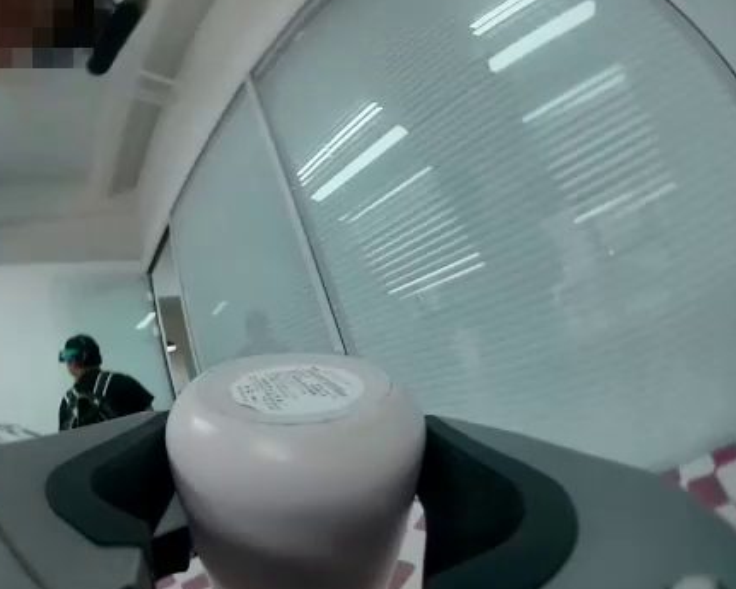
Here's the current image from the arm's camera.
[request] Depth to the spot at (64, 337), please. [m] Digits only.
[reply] 1.13
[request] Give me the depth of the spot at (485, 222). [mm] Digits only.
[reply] 501
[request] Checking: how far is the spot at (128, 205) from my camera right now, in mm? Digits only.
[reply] 1887
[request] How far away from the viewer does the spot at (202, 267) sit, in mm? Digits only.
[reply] 1127
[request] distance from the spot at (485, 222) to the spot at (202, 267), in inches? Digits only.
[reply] 49
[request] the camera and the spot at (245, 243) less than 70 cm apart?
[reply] No
